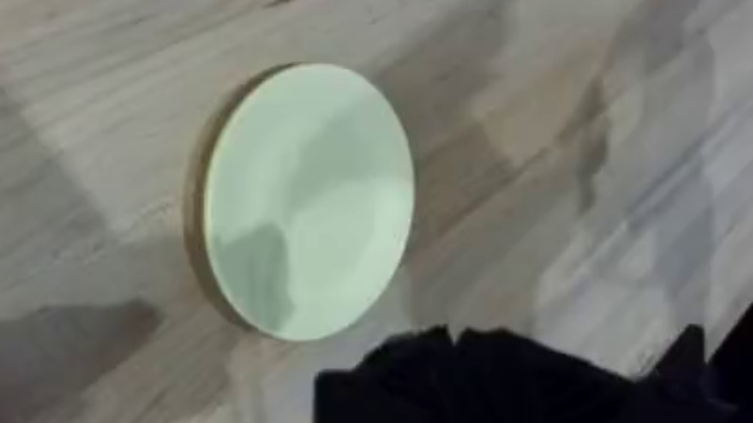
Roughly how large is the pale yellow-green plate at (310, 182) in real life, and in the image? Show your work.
Actual size ≈ 11.4 cm
Edge pixels: (308, 64), (308, 339)
Size in the image = 339 − 64 = 275 px
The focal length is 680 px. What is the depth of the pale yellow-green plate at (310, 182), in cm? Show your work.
Depth = focal length × actual size / size in the image = 680 × 11.4 / 275 = 28.2 cm
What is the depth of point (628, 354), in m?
0.54
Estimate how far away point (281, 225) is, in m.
0.28
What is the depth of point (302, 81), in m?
0.27
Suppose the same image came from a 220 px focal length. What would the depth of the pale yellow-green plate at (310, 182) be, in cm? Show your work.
Depth = focal length × actual size / size in the image = 220 × 11.4 / 275 = 9.1 cm
